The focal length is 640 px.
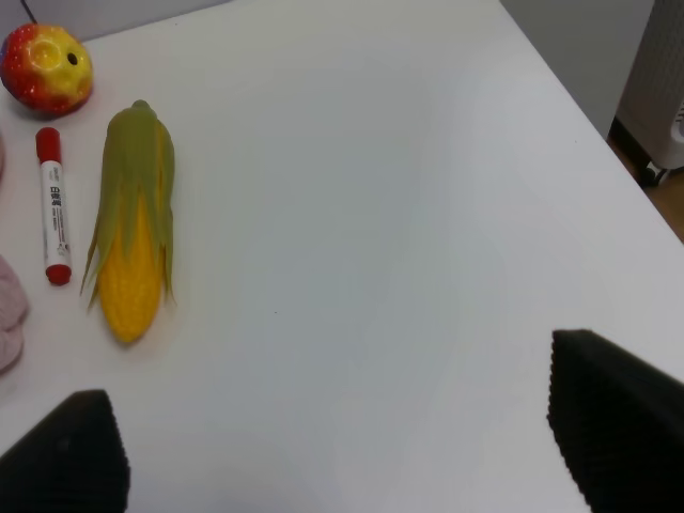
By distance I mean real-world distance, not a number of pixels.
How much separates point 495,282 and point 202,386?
6.89 inches

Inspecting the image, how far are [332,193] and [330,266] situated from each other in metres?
0.061

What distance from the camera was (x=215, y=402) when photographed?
34.4 cm

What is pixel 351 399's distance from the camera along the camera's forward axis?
0.337 metres

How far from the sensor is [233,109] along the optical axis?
1.635ft

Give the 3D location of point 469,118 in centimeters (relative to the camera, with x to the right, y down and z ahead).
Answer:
(9.2, -10.1, 45.8)

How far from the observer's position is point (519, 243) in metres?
0.387

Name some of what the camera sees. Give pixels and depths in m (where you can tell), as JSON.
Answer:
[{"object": "marker pen", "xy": [51, 205], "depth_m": 0.436}, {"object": "corn cob", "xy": [134, 230]}, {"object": "rainbow ball", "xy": [45, 70]}]

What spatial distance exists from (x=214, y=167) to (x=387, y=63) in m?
0.162

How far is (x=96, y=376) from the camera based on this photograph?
0.362 meters

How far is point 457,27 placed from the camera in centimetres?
52.4

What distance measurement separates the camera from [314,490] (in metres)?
0.309

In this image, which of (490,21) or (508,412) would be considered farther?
(490,21)

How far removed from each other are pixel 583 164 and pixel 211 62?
1.007ft

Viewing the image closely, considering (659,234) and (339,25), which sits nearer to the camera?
(659,234)

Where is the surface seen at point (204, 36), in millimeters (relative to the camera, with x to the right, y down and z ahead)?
(-117, -193, 561)

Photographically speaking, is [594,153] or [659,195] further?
[659,195]

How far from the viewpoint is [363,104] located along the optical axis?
0.483 m
